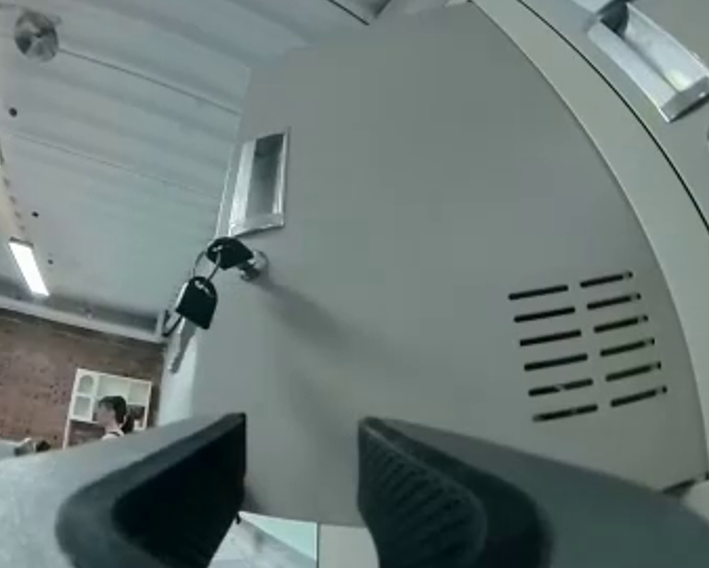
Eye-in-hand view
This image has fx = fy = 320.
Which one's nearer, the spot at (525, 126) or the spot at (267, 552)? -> spot at (525, 126)
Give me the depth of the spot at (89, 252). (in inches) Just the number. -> 94.3
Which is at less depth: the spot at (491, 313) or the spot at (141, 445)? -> spot at (141, 445)
